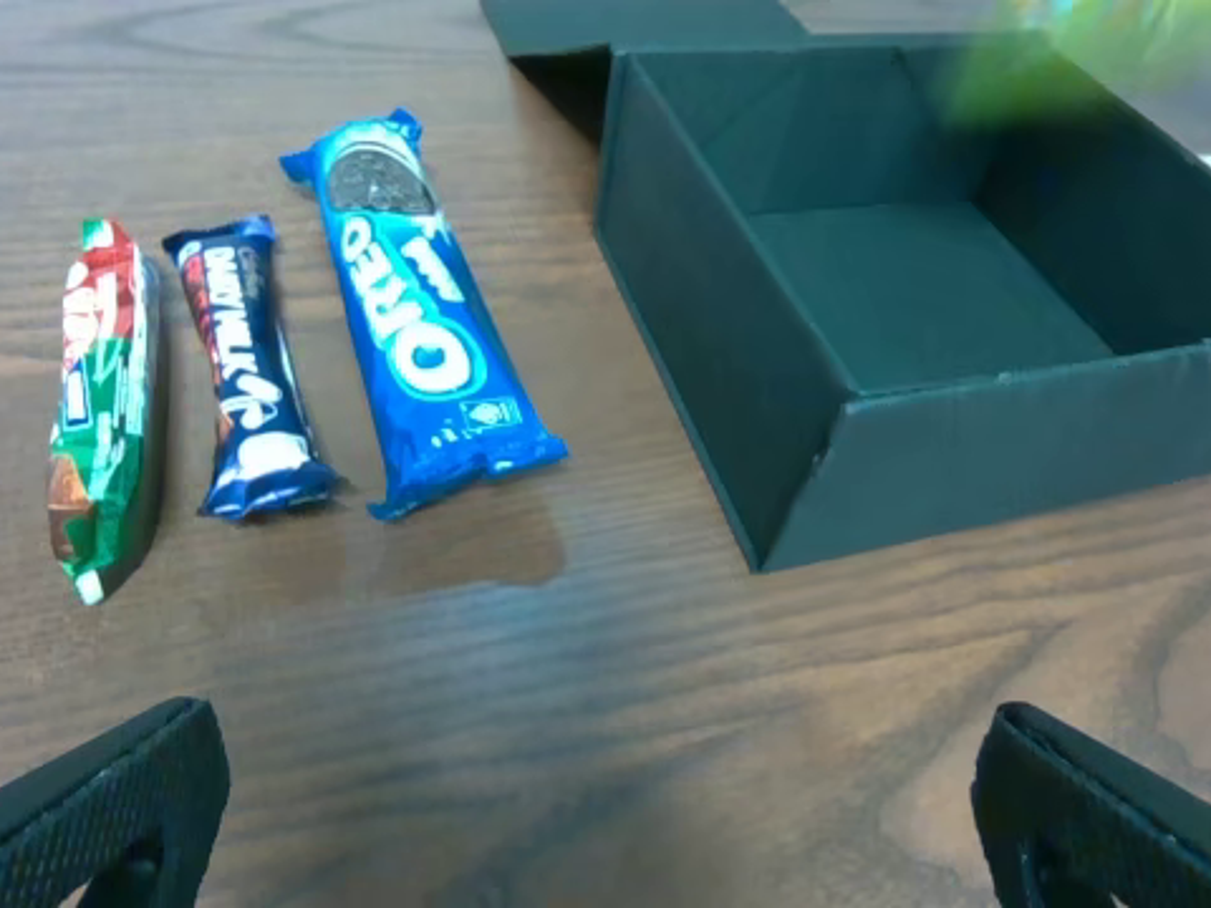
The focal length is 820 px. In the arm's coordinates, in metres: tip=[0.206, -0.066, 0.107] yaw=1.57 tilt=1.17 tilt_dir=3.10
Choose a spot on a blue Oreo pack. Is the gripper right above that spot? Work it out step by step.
Blue Oreo pack: at (462, 432)
Going straight down, the gripper lands: below the picture
Gap right in the picture ≈ -0.028 m
Gap up in the picture ≈ 0.123 m
Picture right, in the arm's axes = (cos(yaw), sin(yaw)) = (cos(1.57), sin(1.57)) = (0.001, 1.000)
Picture up, in the arm's axes = (-sin(yaw), cos(yaw)) = (-1.000, 0.001)
Move = gap right * picture right + gap up * picture up = -0.028 * (0.001, 1.000) + 0.123 * (-1.000, 0.001) = (-0.123, -0.028) m
New position = tip + move = (0.206, -0.066) + (-0.123, -0.028) = (0.083, -0.094) m
Length of the move = sqrt((-0.123)^2 + (-0.028)^2) = 0.126 m
Lined up (within 0.02 m)? 0.126 >= 0.02, so no
